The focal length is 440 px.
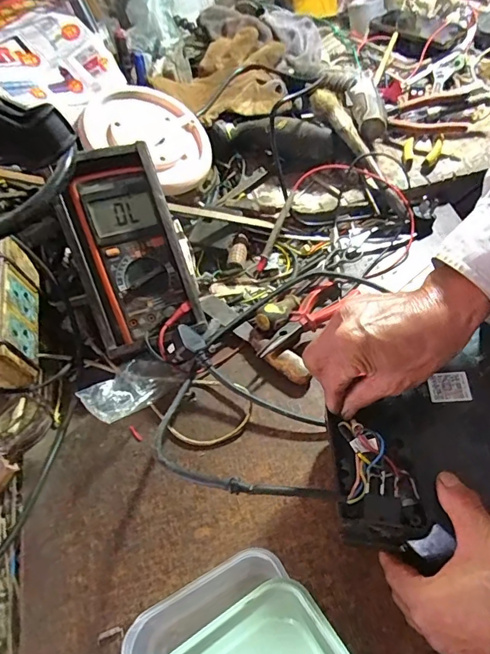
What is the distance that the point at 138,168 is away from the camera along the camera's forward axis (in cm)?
49.7

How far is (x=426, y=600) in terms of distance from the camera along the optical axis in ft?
0.800

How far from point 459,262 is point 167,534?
1.083 feet

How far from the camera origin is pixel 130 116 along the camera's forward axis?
602mm

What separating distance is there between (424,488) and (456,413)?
71 millimetres

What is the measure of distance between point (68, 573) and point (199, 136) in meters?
0.526

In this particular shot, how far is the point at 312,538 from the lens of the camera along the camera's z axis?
0.360m

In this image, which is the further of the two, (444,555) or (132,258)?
(132,258)

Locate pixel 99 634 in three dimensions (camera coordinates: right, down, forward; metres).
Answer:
(-0.115, 0.249, 0.336)

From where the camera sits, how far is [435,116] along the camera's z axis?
65.4 cm

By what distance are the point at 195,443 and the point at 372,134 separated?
499mm

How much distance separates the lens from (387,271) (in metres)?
0.557

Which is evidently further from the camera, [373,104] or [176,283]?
[373,104]

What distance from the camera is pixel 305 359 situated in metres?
0.348

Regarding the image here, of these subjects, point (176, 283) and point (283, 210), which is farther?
point (283, 210)

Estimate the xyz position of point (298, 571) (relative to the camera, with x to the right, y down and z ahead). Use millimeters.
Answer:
(47, 212, 343)

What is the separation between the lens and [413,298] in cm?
31.0

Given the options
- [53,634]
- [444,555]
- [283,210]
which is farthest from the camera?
[283,210]

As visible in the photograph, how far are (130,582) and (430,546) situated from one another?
25.2cm

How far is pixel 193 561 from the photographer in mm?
364

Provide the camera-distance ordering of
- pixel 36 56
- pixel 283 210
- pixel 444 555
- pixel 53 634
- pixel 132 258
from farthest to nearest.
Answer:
pixel 36 56 > pixel 283 210 > pixel 132 258 > pixel 53 634 > pixel 444 555

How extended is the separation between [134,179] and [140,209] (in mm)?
29

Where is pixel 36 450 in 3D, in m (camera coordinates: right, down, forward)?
(-0.202, 0.129, 0.457)
